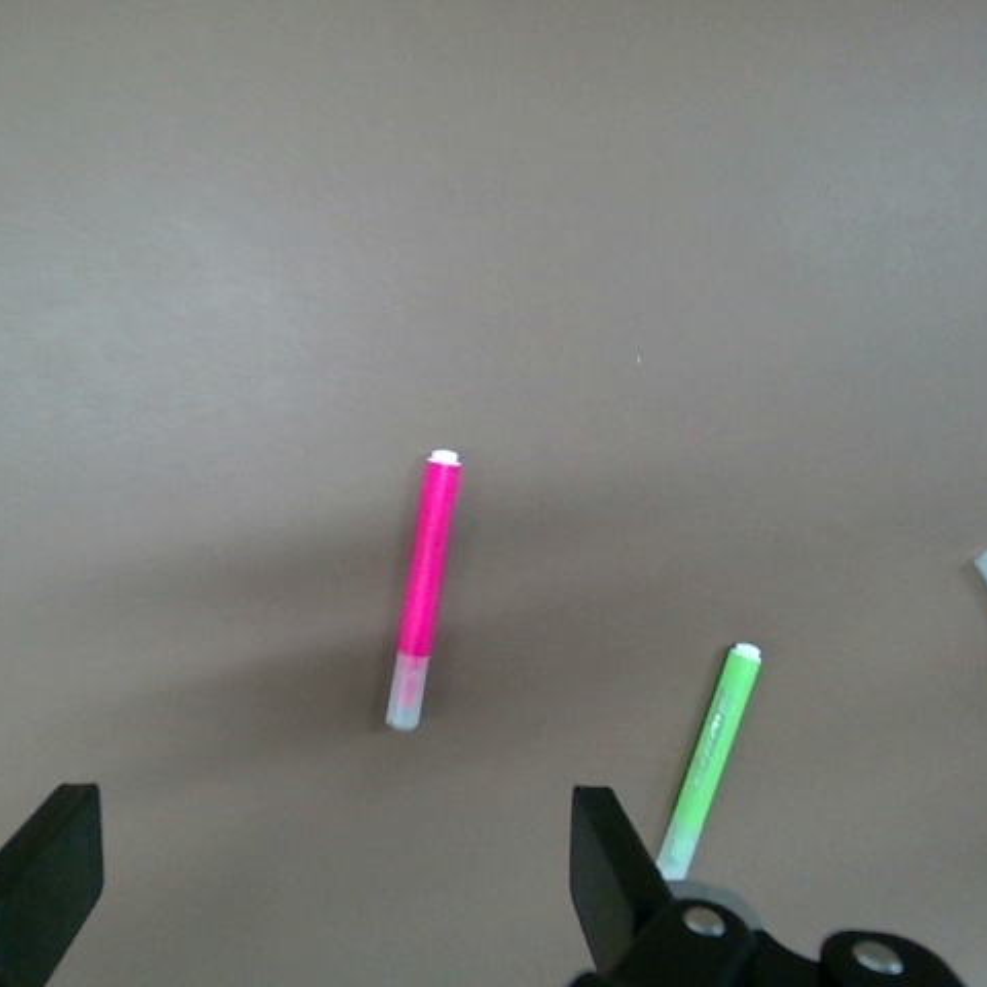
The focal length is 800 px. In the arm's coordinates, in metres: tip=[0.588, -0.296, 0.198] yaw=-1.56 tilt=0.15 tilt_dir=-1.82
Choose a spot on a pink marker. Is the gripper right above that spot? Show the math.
Pink marker: pixel (426, 585)
Spot straight below the gripper: (302, 580)
Gap right in the image ≈ 0.056 m
Gap up in the image ≈ -0.002 m
Image right, in the arm's axes = (cos(yaw), sin(yaw)) = (cos(-1.56), sin(-1.56)) = (0.011, -1.000)
Image up, in the arm's axes = (-sin(yaw), cos(yaw)) = (1.000, 0.011)
Move = gap right × image right + gap up × image up = 0.056 × (0.011, -1.000) + (-0.002) × (1.000, 0.011) = (-0.001, -0.056) m
New position = tip + move = (0.588, -0.296) + (-0.001, -0.056) = (0.587, -0.352) m
Distance to move = √((-0.001)² + (-0.056)²) = 0.056 m
Lined up (within 0.02 m)? 0.056 ≥ 0.02, so no
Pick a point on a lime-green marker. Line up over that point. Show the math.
Lime-green marker: pixel (712, 757)
Spot straight below the gripper: (302, 580)
Gap right in the image ≈ 0.204 m
Gap up in the image ≈ -0.102 m
Image right, in the arm's axes = (cos(yaw), sin(yaw)) = (cos(-1.56), sin(-1.56)) = (0.011, -1.000)
Image up, in the arm's axes = (-sin(yaw), cos(yaw)) = (1.000, 0.011)
Move = gap right × image right + gap up × image up = 0.204 × (0.011, -1.000) + (-0.102) × (1.000, 0.011) = (-0.100, -0.205) m
New position = tip + move = (0.588, -0.296) + (-0.100, -0.205) = (0.488, -0.501) m
Distance to move = √((-0.100)² + (-0.205)²) = 0.228 m
Lined up already (within 0.02 m)? 0.228 ≥ 0.02, so no
